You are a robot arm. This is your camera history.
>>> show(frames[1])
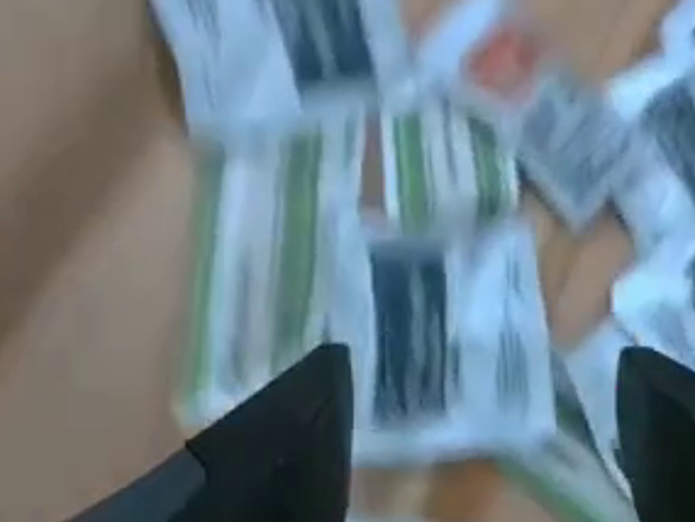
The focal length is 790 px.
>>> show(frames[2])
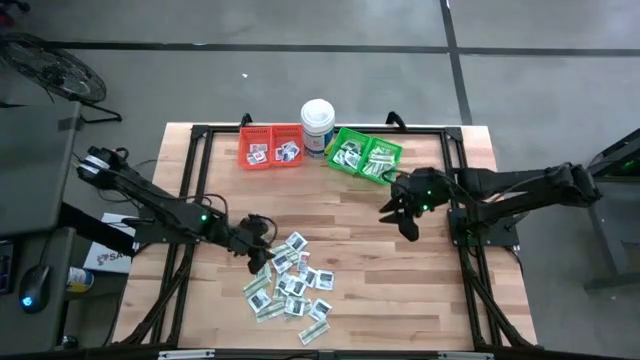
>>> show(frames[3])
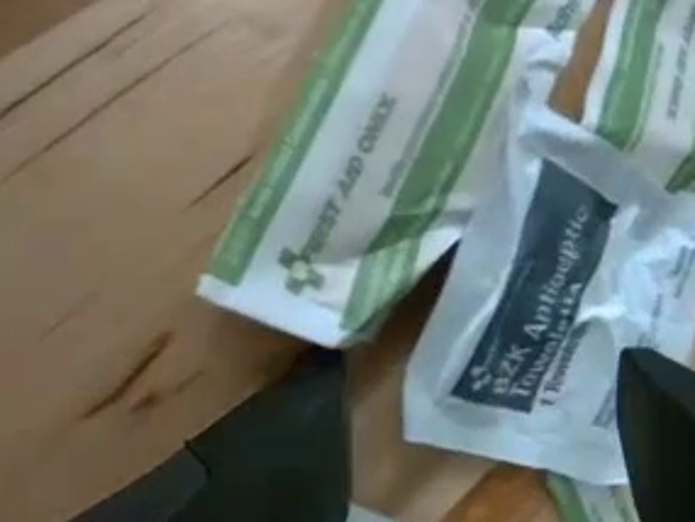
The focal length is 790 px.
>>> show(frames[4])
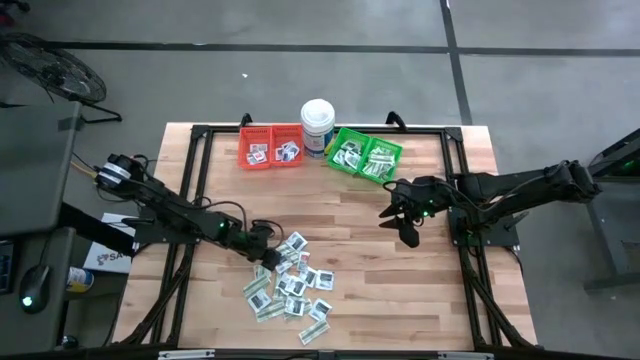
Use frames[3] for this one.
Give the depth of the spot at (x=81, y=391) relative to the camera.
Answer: The depth of the spot at (x=81, y=391) is 9.1cm.
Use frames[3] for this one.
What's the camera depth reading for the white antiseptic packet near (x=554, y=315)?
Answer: The range from the camera to the white antiseptic packet near (x=554, y=315) is 11.5cm.
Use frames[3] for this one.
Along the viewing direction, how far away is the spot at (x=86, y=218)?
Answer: The camera depth at the spot at (x=86, y=218) is 8.7cm.
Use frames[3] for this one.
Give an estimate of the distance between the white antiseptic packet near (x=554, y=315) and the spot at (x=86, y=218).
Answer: A straight line from the white antiseptic packet near (x=554, y=315) to the spot at (x=86, y=218) would be 6.6cm long.
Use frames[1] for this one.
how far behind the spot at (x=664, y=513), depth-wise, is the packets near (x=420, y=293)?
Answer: Behind the spot at (x=664, y=513), at a greater camera distance, sits the packets near (x=420, y=293), by 8.7cm.
